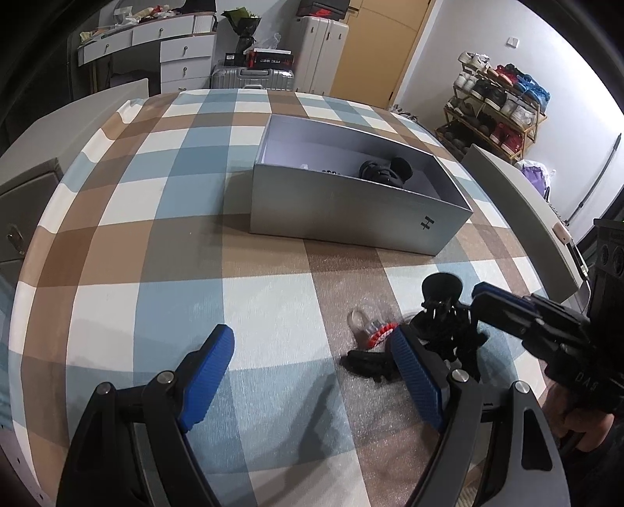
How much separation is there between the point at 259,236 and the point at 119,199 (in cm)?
15.5

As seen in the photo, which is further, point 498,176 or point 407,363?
point 498,176

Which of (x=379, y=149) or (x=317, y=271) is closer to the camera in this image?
(x=317, y=271)

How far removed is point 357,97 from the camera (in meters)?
1.901

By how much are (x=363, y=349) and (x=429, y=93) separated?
243.3 cm

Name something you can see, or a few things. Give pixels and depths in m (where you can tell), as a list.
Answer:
- white ledge [519,203]
- shoe rack [499,101]
- open silver box [351,218]: 0.177 m

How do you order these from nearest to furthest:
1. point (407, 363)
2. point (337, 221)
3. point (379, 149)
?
point (407, 363), point (337, 221), point (379, 149)

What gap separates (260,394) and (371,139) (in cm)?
23.9

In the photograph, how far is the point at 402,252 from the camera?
213mm

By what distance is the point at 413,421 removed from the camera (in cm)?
12.7

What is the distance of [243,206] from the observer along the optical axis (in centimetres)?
20.1

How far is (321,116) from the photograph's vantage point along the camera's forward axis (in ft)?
1.218

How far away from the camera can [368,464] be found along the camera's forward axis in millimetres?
107

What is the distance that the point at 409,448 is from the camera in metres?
0.116

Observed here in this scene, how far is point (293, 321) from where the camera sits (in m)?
0.153

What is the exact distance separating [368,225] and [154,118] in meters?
0.387

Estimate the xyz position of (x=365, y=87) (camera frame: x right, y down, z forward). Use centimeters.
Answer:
(51.6, -173.7, 182.2)

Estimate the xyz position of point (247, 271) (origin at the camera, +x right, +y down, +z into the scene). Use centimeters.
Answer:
(-4.6, 0.3, 16.6)
